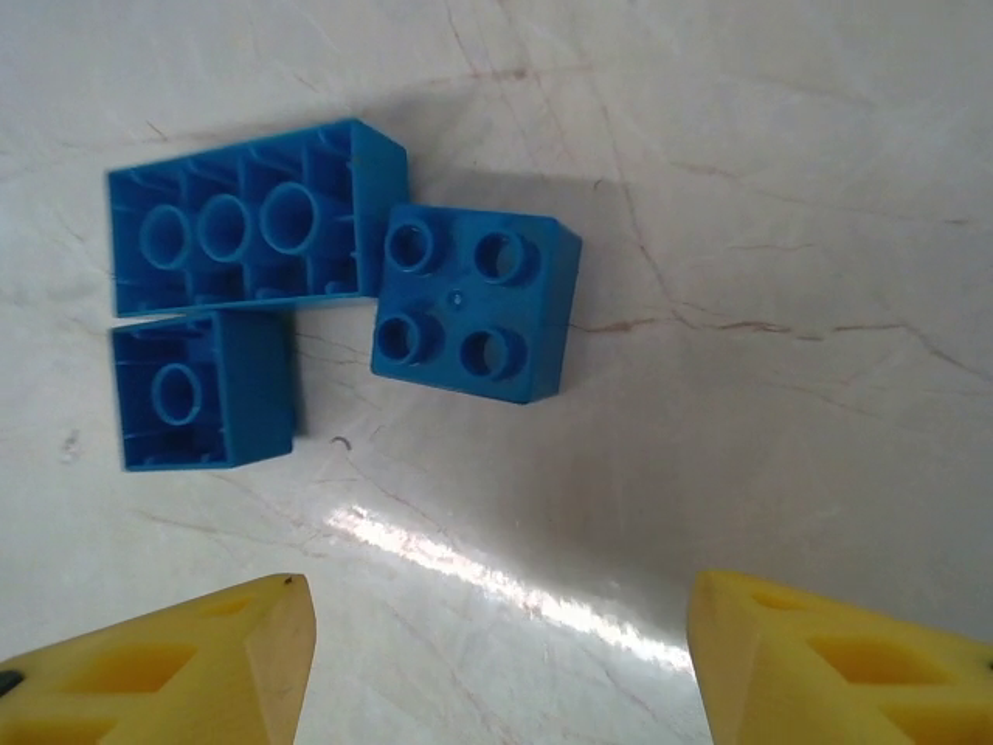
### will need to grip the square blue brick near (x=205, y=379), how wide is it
0.037 m

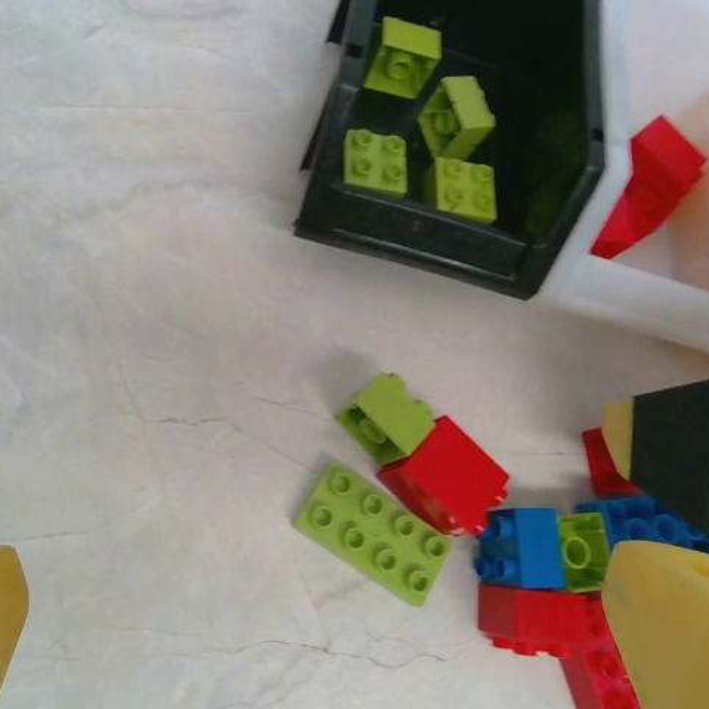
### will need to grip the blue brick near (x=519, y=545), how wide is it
0.032 m

